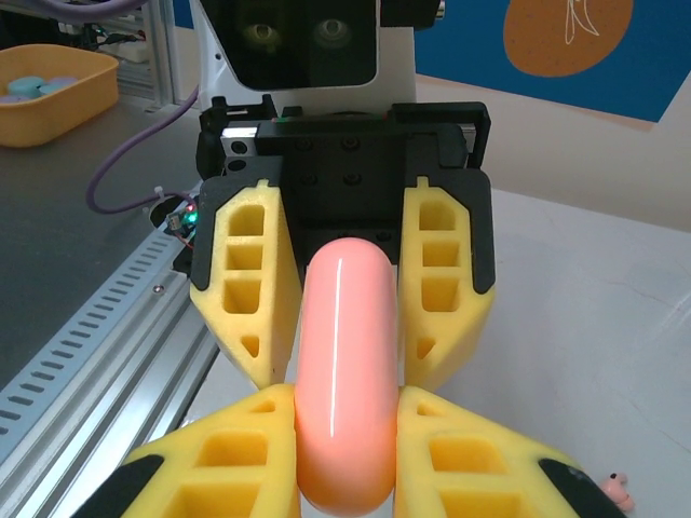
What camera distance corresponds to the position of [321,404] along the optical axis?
0.07 m

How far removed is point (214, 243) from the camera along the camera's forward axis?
12.8 centimetres

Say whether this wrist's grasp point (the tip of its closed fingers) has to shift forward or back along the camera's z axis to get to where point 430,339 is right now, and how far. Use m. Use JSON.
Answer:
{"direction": "forward", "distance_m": 0.018}

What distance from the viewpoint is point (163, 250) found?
45.1 cm

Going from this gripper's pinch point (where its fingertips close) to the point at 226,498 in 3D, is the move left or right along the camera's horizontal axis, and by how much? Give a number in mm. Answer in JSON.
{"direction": "left", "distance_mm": 18}

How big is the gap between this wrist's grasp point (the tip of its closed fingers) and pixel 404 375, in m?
0.02

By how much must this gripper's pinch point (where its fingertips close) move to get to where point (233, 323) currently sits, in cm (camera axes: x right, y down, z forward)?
(-3.2, -1.6, 2.3)

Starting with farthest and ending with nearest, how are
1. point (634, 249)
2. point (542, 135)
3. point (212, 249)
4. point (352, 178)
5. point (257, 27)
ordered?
point (542, 135), point (634, 249), point (352, 178), point (212, 249), point (257, 27)

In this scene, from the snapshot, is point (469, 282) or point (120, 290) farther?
point (120, 290)

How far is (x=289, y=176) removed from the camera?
0.510 feet

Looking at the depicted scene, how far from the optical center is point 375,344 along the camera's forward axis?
8.0 cm

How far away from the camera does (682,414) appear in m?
0.38

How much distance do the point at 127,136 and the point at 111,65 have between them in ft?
0.45

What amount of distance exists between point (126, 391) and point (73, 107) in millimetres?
470

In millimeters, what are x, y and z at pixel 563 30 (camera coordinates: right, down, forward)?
(305, -317, 583)

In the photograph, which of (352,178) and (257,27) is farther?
(352,178)

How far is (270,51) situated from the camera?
11.0 centimetres

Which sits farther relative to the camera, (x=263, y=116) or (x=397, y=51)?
(x=263, y=116)

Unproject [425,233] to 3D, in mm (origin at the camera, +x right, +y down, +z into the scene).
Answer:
(24, -7, 125)

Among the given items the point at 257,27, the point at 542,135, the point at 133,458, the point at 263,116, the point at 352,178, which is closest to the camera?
the point at 133,458

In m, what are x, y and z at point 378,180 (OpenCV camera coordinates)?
(0.013, -0.029, 0.155)

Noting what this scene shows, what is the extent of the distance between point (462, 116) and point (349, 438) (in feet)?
0.39

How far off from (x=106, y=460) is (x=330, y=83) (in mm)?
295

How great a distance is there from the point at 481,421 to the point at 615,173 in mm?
766

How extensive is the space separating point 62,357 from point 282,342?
30.3cm

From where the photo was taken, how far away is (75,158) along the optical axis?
56.5 centimetres

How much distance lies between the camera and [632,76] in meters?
0.60
